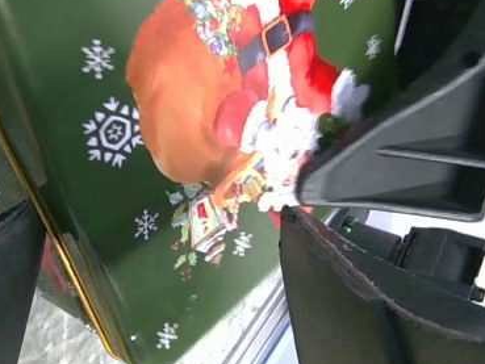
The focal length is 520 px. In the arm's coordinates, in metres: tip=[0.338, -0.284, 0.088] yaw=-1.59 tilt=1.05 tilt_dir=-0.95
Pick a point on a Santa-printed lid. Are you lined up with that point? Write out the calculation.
Santa-printed lid: pixel (197, 32)
Spot straight below the gripper: (161, 214)
Error right in the image: about 0.015 m
Error up in the image: about 0.050 m
Image right, in the arm's axes = (cos(yaw), sin(yaw)) = (cos(-1.59), sin(-1.59)) = (-0.019, -1.000)
Image up, in the arm's axes = (-sin(yaw), cos(yaw)) = (1.000, -0.019)
Move = error right * image right + error up * image up = 0.015 * (-0.019, -1.000) + 0.050 * (1.000, -0.019) = (0.050, -0.016) m
Goal = tip + move = (0.338, -0.284) + (0.050, -0.016) = (0.388, -0.300) m
Distance to move = sqrt(0.050^2 + (-0.016)^2) = 0.052 m
Lined up (within 0.02 m)? 0.052 >= 0.02, so no
